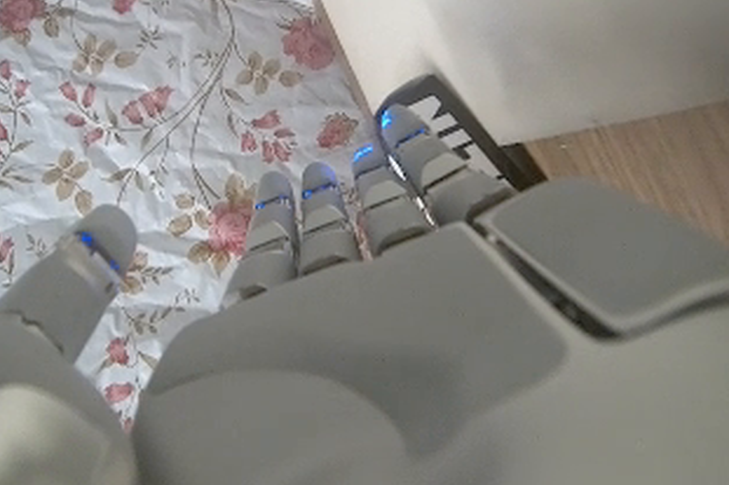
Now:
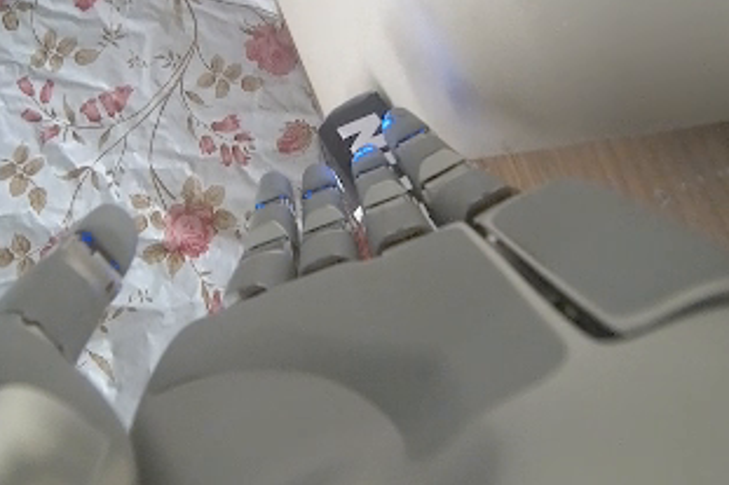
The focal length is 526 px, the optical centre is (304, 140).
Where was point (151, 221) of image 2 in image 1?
[195, 220]
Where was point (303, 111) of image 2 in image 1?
[343, 104]
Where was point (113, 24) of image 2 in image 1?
[151, 26]
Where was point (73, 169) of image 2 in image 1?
[117, 171]
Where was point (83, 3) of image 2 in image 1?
[121, 6]
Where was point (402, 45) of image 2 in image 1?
[464, 20]
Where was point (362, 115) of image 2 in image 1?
[419, 98]
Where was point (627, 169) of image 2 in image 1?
out of view
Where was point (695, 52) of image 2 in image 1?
out of view
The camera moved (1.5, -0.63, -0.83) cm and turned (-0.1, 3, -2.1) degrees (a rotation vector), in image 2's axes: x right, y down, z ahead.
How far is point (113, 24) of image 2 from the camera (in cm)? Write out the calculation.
Same point in image 1: (151, 26)
Lens distortion: small, but non-square pixels can throw off triangulation
Depth ≈ 58.7 cm
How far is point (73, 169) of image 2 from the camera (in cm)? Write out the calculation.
Same point in image 1: (117, 171)
Lens distortion: small
Without the rotation = (117, 171) rotated by (0.1, -3, 2.1) degrees = (84, 163)
Disparity in x = 84 - 73 = 11 px
Pixels from centre = 84 - 304 = -220 px
Depth = (focal length × move right - pixels from centre × move ahead) / disparity = (526 × 1.5 - (-220) × (-0.83)) / 11 = (789 - 182.6) / 11 = 606.4 / 11 = 55.1 cm
